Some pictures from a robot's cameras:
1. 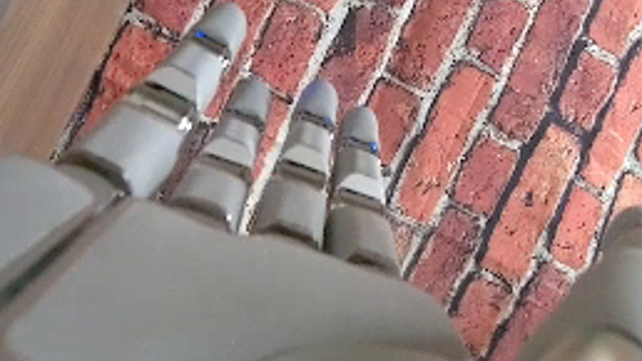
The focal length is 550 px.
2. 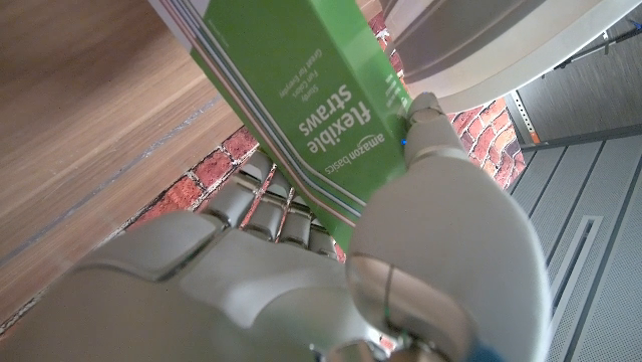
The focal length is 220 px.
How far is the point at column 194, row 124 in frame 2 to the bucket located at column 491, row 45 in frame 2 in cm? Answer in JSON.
{"answer_cm": 37.2}

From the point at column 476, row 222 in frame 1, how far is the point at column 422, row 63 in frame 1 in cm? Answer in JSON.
{"answer_cm": 19.0}

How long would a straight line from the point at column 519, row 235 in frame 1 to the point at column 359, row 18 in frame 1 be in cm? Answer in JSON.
{"answer_cm": 31.2}

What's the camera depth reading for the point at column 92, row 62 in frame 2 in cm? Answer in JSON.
{"answer_cm": 14.0}

